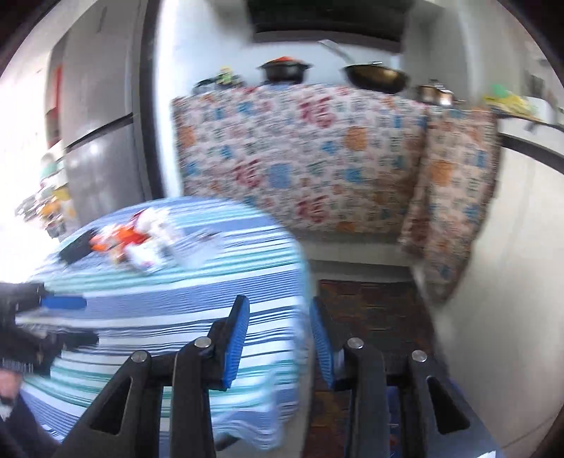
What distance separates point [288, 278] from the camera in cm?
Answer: Around 30.8cm
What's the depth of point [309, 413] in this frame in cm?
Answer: Around 46.4cm
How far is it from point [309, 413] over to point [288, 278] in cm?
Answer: Around 46.0cm
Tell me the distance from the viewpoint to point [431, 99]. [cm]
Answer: Around 50.7cm
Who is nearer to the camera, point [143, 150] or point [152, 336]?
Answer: Point [152, 336]
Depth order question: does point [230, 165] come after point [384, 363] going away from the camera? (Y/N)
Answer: Y
